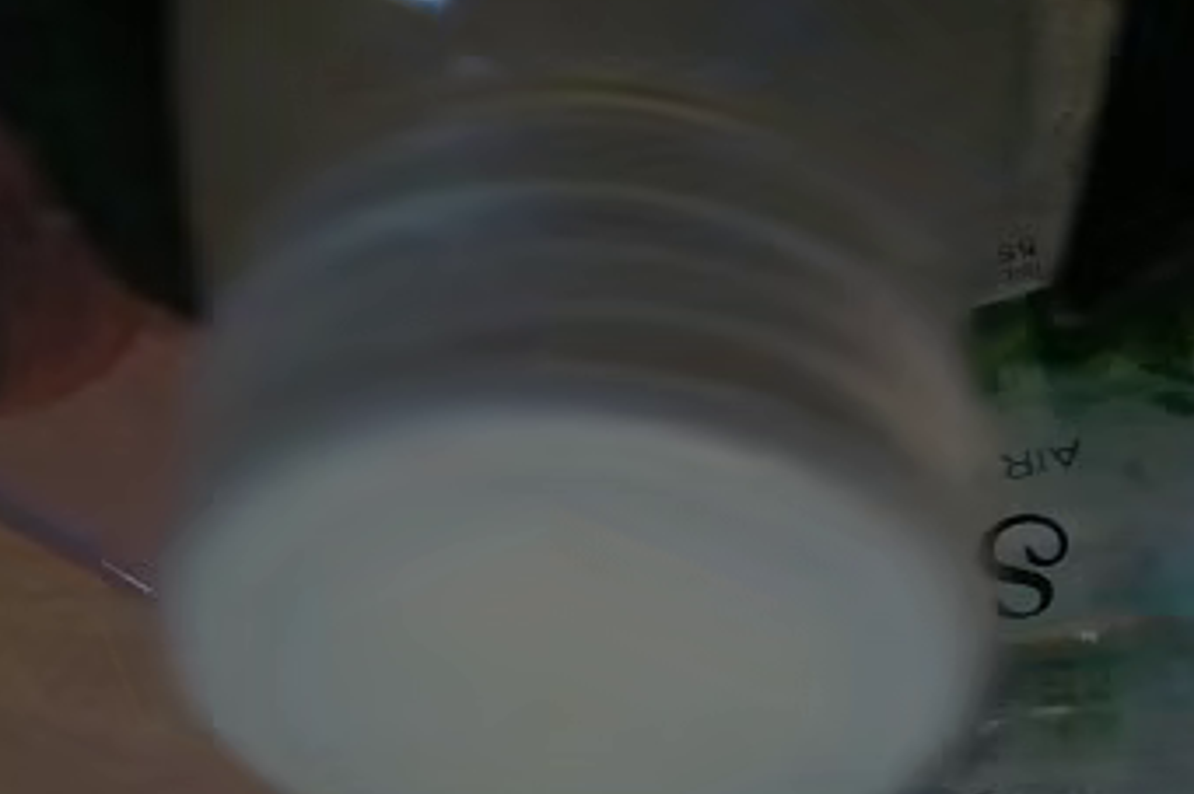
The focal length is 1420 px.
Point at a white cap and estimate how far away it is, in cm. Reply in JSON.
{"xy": [575, 631], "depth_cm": 7.0}
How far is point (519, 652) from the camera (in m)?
0.071
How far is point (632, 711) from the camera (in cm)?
7.4
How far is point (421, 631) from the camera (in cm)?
7.0
